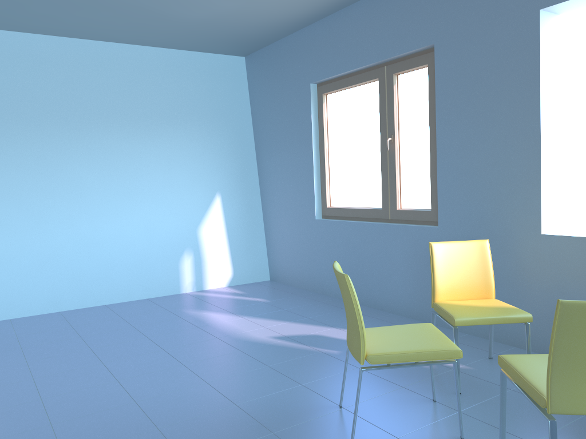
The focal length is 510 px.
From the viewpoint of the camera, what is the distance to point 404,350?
2047mm

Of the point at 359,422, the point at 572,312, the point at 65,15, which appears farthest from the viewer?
the point at 65,15

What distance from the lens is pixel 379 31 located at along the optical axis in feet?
12.8

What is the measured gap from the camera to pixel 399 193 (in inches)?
156

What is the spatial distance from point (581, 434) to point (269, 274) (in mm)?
3836

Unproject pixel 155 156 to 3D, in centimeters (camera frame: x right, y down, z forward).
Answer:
(-137, -62, 505)

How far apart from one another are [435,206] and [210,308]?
211 cm

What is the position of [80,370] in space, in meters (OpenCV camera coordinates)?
(-1.27, 0.91, 3.04)

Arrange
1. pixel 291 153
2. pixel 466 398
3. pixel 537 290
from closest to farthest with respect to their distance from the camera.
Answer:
pixel 466 398, pixel 537 290, pixel 291 153

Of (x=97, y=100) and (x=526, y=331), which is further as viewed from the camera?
(x=97, y=100)

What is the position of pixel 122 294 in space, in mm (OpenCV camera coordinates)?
(-1619, 716, 4827)

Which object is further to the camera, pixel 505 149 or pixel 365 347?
pixel 505 149

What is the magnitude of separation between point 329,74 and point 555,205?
225 cm

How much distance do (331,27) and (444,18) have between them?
4.13 ft

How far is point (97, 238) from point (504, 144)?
354cm

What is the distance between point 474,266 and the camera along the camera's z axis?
2868 mm

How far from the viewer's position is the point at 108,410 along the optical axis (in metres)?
2.48

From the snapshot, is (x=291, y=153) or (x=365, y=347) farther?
(x=291, y=153)

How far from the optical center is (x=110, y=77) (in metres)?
4.88

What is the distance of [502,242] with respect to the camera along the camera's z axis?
124 inches

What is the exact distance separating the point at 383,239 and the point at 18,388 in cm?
267

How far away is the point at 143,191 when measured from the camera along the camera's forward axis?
4.95 metres

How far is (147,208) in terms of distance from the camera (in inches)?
195
